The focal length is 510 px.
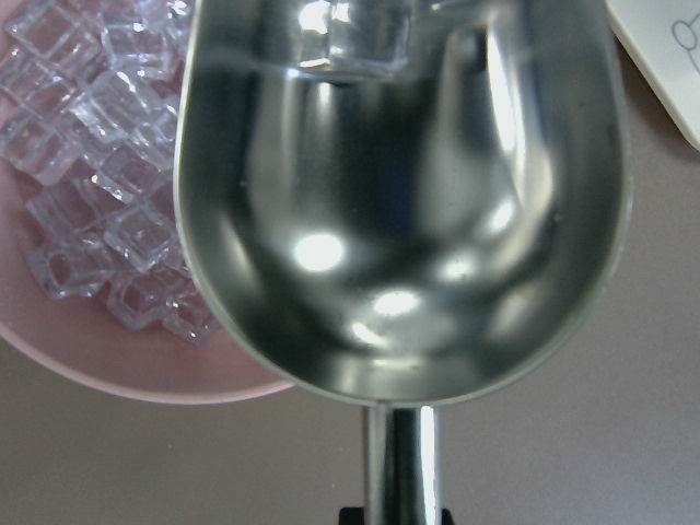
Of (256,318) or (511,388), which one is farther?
(511,388)

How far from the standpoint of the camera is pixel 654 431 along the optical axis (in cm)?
30.4

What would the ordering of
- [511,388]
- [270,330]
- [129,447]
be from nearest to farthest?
[270,330], [129,447], [511,388]

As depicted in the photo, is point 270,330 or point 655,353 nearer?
point 270,330

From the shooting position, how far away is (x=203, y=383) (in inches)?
7.57

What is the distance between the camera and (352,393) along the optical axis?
111mm

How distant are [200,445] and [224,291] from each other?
187 millimetres

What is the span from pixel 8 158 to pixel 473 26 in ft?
0.623

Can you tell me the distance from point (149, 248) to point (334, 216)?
0.372ft

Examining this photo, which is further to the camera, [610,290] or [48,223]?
[610,290]

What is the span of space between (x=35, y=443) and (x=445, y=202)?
0.259 metres

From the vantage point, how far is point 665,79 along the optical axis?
29.1 centimetres

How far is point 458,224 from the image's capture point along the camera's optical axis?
0.134m

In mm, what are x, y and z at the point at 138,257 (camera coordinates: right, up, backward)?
(-90, 1, -214)

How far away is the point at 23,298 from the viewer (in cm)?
18.6

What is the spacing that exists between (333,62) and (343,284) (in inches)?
2.35

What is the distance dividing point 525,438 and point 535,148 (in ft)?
0.708

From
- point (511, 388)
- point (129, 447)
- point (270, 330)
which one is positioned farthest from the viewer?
point (511, 388)

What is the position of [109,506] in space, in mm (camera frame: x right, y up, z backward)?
(-130, -133, -272)

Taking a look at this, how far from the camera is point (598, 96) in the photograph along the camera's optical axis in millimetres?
132

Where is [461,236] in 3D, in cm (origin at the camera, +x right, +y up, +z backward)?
(2.9, 0.6, -13.3)

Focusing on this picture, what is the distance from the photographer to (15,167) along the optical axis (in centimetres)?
20.9

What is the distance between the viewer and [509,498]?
29.6 cm
